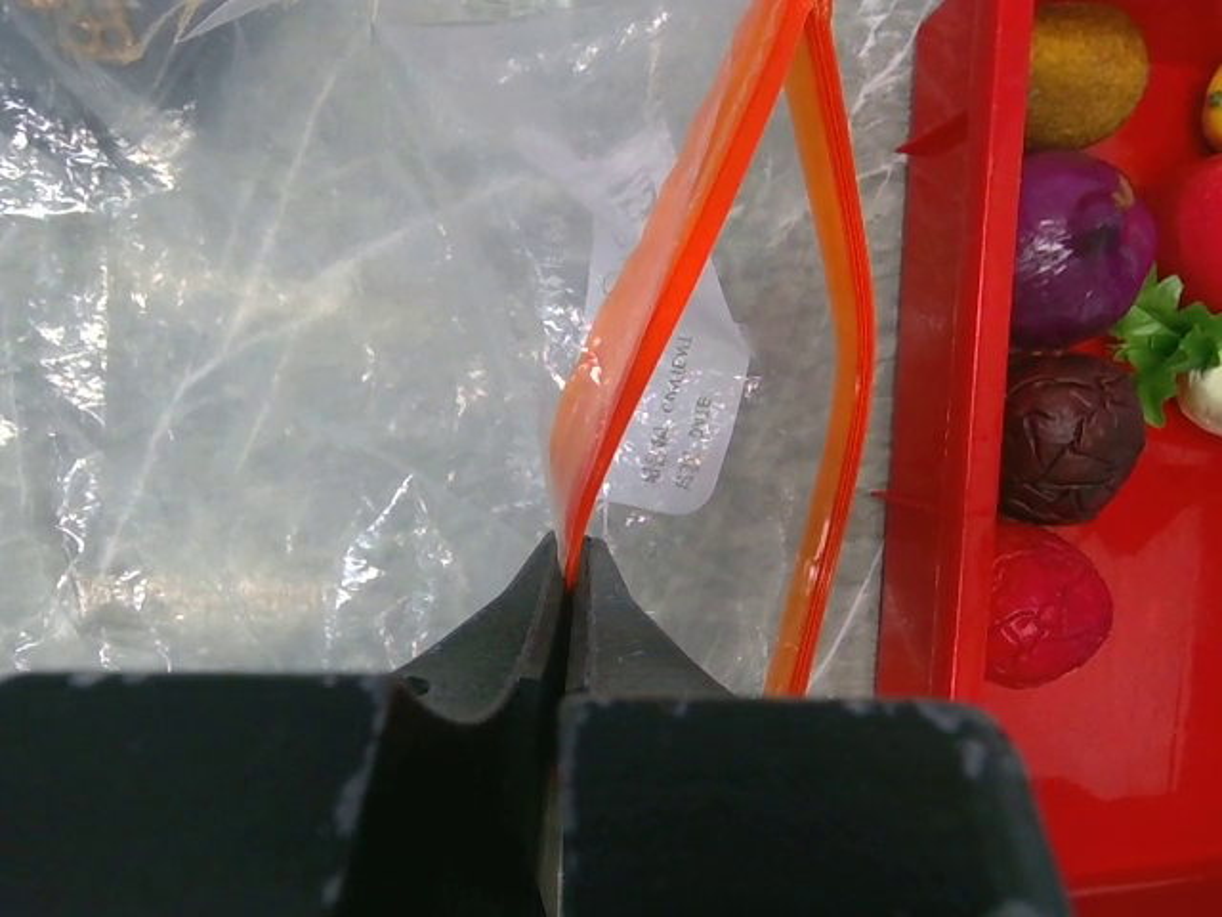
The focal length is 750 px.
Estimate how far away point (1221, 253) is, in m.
0.29
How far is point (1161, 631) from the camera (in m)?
0.36
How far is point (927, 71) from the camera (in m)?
0.31
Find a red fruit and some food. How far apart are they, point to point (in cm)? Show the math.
Red fruit: pixel (1051, 602), depth ≈ 27.4 cm
Food: pixel (1089, 237), depth ≈ 26.8 cm
Difference in the image plane ≈ 13.4 cm
Depth difference = 27.4 − 26.8 = 0.6 cm
Straight-line distance = √(difference in the image plane² + depth difference²) = √(13.4² + 0.6²) = 13.4 cm
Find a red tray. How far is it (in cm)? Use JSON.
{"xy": [1117, 740], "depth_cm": 36.4}
